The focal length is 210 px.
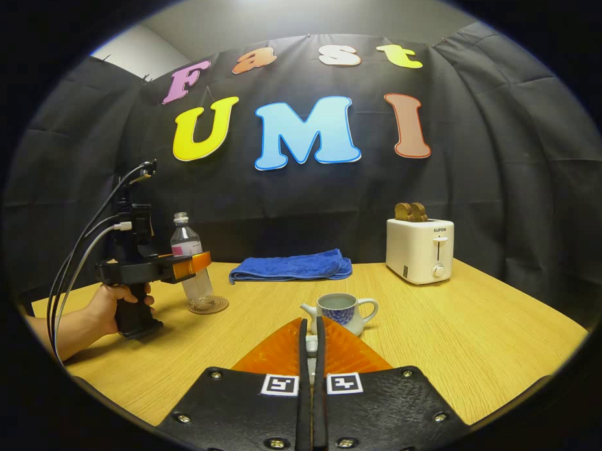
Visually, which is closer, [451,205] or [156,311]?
[156,311]

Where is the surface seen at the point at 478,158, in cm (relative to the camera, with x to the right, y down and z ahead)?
(63.9, -28.2, 50.8)

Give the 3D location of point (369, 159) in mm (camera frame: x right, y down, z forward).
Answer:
(225, -249, 627)

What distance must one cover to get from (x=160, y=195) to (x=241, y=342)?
0.760 m

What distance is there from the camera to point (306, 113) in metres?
0.639

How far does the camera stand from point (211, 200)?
70.6 centimetres

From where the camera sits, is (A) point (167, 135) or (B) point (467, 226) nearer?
(B) point (467, 226)

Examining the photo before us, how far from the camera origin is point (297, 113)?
2.110ft

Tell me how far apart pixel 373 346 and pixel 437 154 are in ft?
2.382

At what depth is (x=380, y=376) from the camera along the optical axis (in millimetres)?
59

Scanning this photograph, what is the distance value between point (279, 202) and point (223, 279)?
1.080ft

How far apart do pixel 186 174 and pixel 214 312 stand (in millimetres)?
612

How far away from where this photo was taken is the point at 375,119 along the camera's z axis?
61.2 centimetres

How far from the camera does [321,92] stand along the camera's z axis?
2.062ft

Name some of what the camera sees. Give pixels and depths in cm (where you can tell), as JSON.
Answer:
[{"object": "white teapot", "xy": [342, 313], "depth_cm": 24.8}, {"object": "wooden table", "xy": [478, 335]}, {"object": "small white lid", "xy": [312, 346]}, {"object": "white toaster", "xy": [421, 250], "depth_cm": 40.6}, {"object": "folded blue towel", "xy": [293, 265], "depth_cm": 58.9}]

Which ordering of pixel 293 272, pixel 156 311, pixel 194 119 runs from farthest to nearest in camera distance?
pixel 194 119 → pixel 293 272 → pixel 156 311

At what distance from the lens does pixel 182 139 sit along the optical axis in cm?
68.4

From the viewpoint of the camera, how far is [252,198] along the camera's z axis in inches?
27.06
